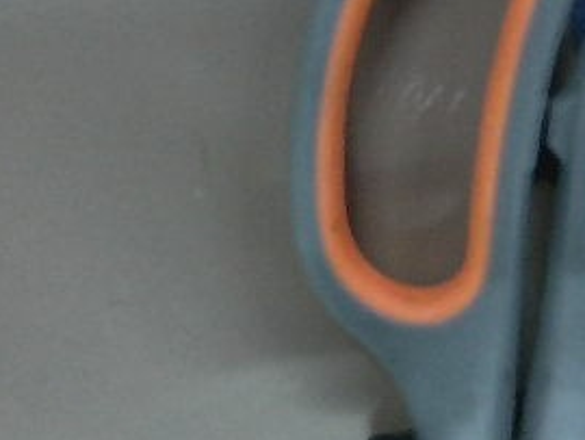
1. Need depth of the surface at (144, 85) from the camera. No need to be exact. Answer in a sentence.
The camera is separated from the surface at (144, 85) by 148 mm.
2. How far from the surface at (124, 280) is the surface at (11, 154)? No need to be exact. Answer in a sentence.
The 3D distance between the surface at (11, 154) and the surface at (124, 280) comes to 24 mm.
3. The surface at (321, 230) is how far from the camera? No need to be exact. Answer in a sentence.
The surface at (321, 230) appears at a camera distance of 144 mm.
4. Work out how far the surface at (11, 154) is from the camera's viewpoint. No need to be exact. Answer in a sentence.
Measured from the camera, the surface at (11, 154) is 152 mm away.
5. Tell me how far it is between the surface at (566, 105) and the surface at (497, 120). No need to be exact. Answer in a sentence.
The distance separating the surface at (566, 105) and the surface at (497, 120) is roughly 10 mm.
